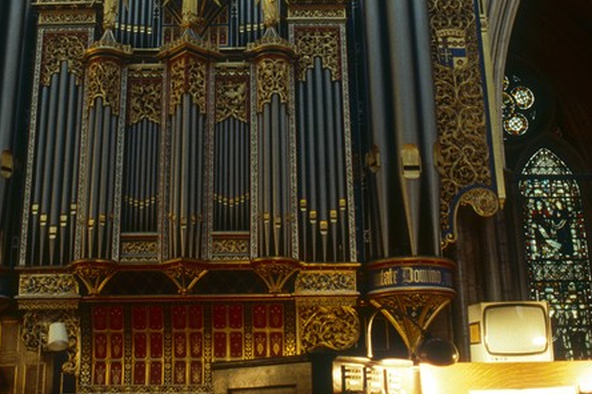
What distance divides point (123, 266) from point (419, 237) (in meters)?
2.53

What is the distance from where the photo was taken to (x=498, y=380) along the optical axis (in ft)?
15.4

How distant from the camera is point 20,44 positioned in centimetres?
804

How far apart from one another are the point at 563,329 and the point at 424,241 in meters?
7.26

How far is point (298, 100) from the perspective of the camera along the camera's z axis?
773cm

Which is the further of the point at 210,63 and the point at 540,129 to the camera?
the point at 540,129

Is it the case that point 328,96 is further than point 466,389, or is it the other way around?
point 328,96

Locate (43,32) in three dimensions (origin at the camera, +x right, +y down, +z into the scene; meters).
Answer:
(-2.42, -1.58, 8.05)

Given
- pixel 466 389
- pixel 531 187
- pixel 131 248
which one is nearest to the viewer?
pixel 466 389

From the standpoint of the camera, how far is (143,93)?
307 inches

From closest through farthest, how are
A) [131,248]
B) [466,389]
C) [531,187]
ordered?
[466,389], [131,248], [531,187]

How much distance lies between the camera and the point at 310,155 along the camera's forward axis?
7506 mm

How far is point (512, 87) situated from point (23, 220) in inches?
401

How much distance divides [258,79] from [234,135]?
22.7 inches

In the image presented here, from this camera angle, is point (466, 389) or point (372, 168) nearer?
point (466, 389)

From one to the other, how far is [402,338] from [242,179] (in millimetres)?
2077

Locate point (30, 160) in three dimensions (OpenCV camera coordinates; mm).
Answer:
(-2393, -331, 7562)

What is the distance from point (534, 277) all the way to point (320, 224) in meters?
7.53

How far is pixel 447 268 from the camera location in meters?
7.13

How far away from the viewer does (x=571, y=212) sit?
14191 millimetres

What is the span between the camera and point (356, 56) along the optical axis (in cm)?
815

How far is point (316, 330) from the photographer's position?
24.1 ft

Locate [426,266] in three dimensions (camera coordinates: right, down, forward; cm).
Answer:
(110, 59, 704)
